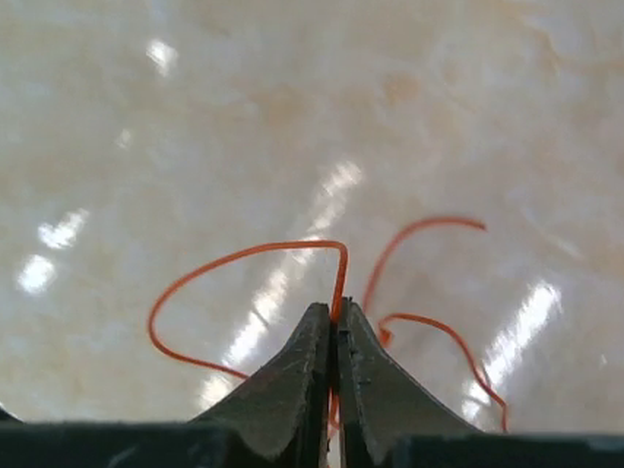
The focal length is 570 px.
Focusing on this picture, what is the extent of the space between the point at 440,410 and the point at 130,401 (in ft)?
0.662

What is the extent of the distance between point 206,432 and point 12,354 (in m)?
0.260

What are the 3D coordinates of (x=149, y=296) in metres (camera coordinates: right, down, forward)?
(-0.069, 0.026, 0.248)

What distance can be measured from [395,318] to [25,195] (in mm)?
167

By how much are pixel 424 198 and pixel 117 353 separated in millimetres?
146

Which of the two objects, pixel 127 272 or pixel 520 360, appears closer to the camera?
pixel 520 360

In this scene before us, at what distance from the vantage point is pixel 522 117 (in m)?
0.222

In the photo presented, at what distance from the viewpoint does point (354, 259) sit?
234 millimetres

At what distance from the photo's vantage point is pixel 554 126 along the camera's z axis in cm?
22.0

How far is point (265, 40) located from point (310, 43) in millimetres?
19

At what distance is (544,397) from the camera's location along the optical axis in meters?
0.225

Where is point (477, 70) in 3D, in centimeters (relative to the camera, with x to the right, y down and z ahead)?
(6.6, -6.5, 22.4)

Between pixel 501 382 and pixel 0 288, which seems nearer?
pixel 501 382

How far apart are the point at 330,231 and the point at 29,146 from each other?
5.31 inches

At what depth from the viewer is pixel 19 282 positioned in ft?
0.841

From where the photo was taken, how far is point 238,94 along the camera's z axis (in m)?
0.238

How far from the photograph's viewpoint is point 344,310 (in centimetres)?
13.4

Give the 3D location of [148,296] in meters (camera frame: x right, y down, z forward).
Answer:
(-0.069, 0.026, 0.248)

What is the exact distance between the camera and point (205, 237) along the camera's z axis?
0.797 ft

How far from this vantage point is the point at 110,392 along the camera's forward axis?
25.2 centimetres

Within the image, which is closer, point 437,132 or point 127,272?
point 437,132
